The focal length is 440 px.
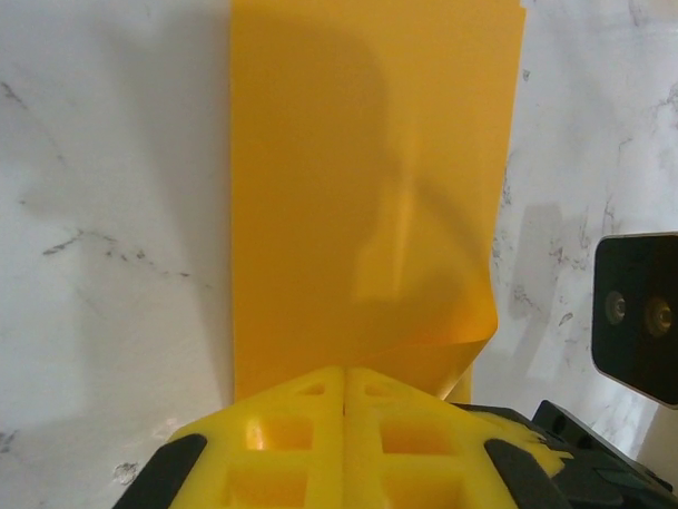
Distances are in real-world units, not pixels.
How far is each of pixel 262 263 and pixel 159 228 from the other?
0.023 m

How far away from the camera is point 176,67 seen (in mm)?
74

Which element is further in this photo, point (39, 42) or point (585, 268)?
point (585, 268)

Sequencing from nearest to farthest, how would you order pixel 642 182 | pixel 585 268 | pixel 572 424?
pixel 572 424
pixel 585 268
pixel 642 182

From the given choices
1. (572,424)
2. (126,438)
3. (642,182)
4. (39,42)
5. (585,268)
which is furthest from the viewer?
(642,182)

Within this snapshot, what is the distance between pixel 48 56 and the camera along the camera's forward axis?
0.062m

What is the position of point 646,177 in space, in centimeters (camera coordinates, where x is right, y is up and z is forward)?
(17.2, 4.3, 24.2)

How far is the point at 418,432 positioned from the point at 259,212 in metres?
0.052

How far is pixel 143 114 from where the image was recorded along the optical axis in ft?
0.237

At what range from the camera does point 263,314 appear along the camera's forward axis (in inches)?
3.84

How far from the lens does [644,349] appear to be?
114 mm

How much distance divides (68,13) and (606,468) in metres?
0.137

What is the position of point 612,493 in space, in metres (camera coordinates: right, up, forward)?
(0.056, -0.049, 0.088)

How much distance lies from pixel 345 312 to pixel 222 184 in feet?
0.157

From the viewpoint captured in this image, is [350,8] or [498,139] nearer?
[350,8]

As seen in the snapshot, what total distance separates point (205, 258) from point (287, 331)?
0.028 metres

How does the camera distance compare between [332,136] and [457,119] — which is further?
[457,119]

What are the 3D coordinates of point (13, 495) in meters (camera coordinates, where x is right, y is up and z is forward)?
(-0.055, -0.041, 0.074)

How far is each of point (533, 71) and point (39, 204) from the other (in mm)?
145

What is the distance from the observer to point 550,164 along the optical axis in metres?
0.166

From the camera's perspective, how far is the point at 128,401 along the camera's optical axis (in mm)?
83

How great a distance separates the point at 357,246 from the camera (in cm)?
11.1

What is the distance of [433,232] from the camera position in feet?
0.425
